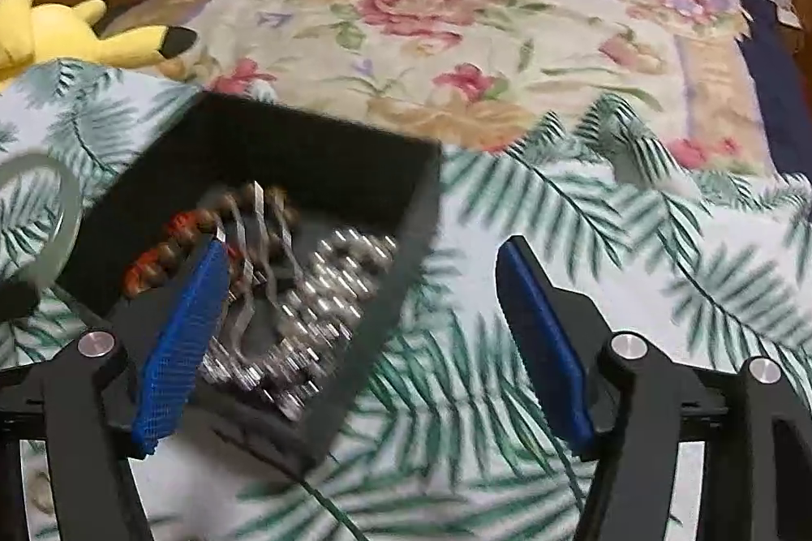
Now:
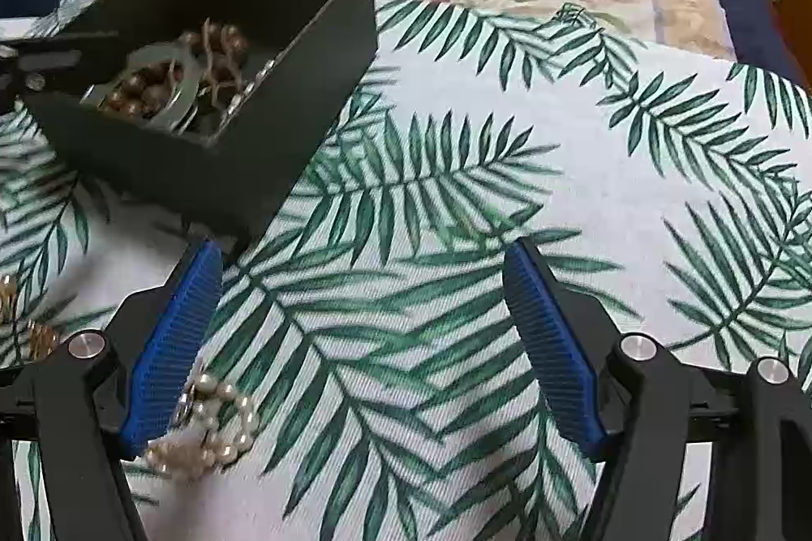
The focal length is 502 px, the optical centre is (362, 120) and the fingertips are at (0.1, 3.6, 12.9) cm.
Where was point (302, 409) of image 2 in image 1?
out of view
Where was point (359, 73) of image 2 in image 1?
[420, 257]
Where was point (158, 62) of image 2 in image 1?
[198, 227]
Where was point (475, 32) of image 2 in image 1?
[541, 201]
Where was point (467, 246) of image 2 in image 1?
[532, 468]
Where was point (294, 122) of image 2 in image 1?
[359, 338]
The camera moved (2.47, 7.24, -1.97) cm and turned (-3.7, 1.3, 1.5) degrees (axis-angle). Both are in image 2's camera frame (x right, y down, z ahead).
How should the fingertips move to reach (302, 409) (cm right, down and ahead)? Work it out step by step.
Match in image 1: out of view, so can't triangulate
Depth ≈ 13.6 cm
Right of the camera ≈ -1.9 cm
Down from the camera ≈ 9.0 cm
From the fingertips = (right, down, depth) − fingertips = (-1.9, 9.0, 13.6) − (0.1, 3.6, 12.9) = (-2.0, 5.4, 0.7) cm
Between the fingers? no
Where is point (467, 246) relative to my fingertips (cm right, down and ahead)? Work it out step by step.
Match in image 1: (532, 468)
Lens distortion: too large to triangulate
Depth ≈ 17.4 cm
Right of the camera ≈ 3.8 cm
Down from the camera ≈ 4.5 cm
From the fingertips = (right, down, depth) − fingertips = (3.8, 4.5, 17.4) − (0.1, 3.6, 12.9) = (3.7, 0.9, 4.5) cm
Between the fingers? no
